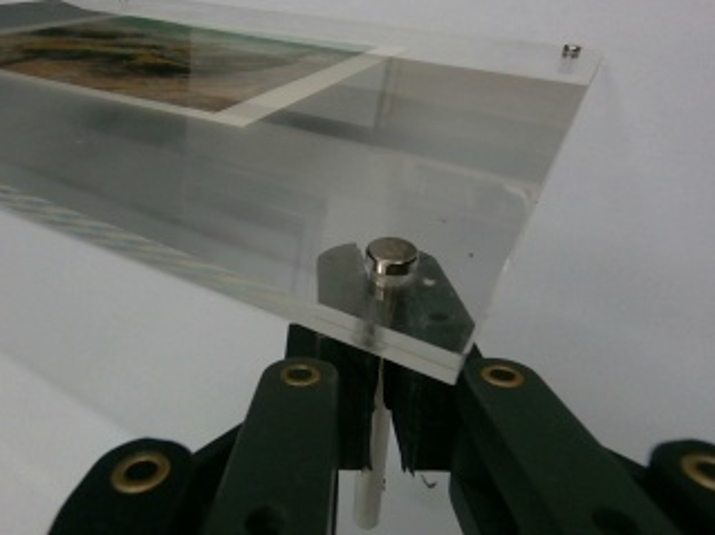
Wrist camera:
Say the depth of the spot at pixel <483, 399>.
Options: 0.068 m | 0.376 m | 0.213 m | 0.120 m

0.068 m

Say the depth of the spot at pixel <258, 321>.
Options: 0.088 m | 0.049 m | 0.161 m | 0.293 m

0.161 m

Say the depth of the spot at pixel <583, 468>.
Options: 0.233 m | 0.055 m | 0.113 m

0.055 m

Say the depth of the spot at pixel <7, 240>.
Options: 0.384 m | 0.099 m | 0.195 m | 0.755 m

0.195 m

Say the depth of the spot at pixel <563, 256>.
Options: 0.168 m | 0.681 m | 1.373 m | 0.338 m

0.168 m

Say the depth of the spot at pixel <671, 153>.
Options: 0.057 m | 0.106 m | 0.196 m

0.196 m

